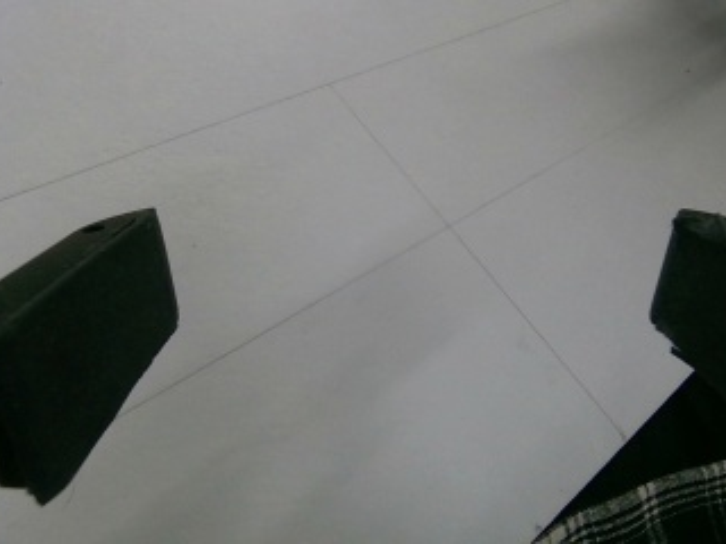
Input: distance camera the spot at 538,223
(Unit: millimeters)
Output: 222 mm
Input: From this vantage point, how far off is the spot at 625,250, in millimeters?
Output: 224 mm
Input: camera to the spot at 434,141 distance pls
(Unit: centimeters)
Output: 23.3 cm
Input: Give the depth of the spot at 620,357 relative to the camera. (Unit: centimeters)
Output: 19.8 cm
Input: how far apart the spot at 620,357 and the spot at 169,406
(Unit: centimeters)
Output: 17.2 cm
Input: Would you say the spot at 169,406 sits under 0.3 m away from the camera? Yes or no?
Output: yes
